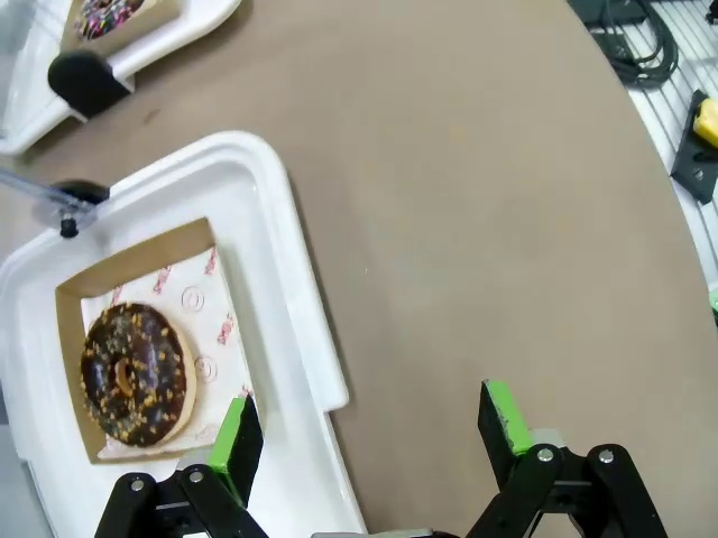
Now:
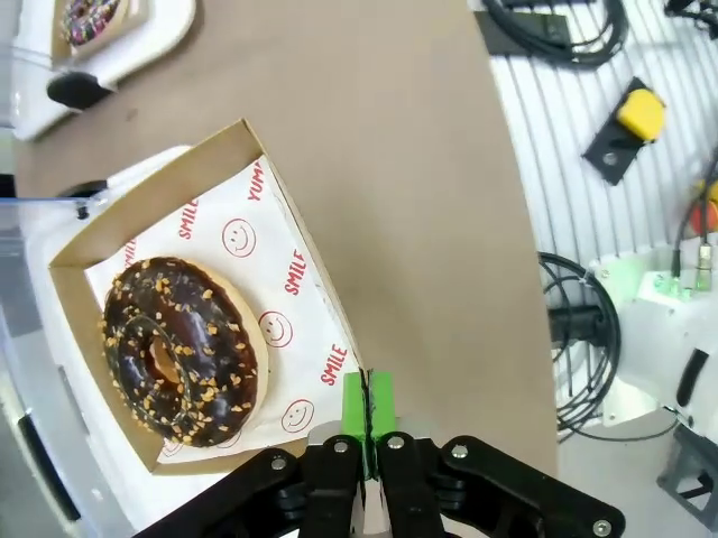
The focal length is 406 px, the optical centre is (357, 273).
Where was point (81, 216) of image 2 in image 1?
[68, 233]
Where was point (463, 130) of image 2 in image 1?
[588, 113]
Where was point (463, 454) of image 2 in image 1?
on the gripper
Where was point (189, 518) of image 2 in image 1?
on the gripper
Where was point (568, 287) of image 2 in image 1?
hidden
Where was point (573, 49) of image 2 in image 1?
[639, 65]
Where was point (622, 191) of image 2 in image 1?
[712, 209]
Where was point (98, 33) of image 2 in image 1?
[119, 22]
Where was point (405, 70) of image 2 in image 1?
[508, 49]
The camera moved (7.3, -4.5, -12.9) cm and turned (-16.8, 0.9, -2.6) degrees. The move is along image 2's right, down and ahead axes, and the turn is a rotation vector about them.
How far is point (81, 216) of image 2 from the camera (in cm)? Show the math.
In image 1: (68, 233)
Lens distortion: too large to triangulate
Depth ≈ 33.5 cm
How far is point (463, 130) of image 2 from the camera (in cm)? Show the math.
In image 1: (588, 113)
Lens distortion: too large to triangulate
Depth ≈ 32.6 cm
